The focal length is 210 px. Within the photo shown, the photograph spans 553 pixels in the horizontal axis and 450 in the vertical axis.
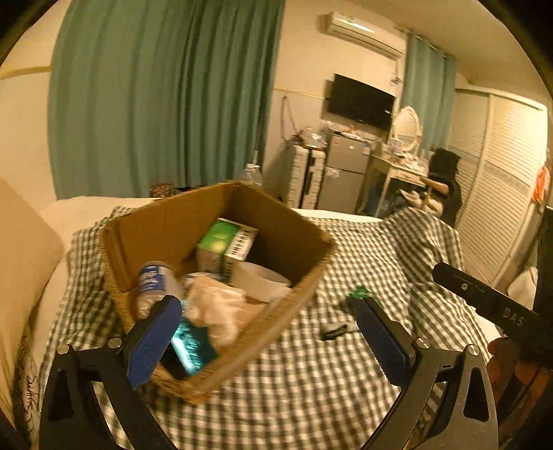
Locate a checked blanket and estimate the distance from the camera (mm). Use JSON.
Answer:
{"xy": [346, 363], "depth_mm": 282}

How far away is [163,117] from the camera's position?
1544 millimetres

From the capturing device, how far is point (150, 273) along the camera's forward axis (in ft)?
0.927

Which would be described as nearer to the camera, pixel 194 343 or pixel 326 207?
pixel 194 343

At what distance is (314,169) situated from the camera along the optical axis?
5.690 feet

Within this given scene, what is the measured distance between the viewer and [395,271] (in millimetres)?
470

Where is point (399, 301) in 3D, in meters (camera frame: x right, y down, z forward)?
(0.285, 0.140, 0.388)

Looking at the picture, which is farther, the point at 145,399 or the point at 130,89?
the point at 130,89

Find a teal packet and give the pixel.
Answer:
(190, 346)

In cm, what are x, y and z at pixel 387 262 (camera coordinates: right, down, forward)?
(31.1, 6.8, 49.5)

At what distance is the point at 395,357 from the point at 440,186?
5.998ft

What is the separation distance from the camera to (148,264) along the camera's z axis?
0.970 feet

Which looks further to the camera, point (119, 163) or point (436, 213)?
point (436, 213)

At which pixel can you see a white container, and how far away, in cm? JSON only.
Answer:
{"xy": [263, 280], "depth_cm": 29.0}

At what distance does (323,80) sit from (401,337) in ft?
7.549

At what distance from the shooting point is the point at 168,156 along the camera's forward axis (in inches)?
73.70

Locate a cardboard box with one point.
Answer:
(214,277)

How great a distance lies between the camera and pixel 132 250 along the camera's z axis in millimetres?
282

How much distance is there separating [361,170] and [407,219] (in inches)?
57.12

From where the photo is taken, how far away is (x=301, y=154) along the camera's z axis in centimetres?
166.4

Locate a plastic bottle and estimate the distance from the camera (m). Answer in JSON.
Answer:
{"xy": [154, 287], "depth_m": 0.266}

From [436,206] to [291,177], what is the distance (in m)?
1.266

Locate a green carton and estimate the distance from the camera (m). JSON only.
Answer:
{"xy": [226, 242], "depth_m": 0.348}
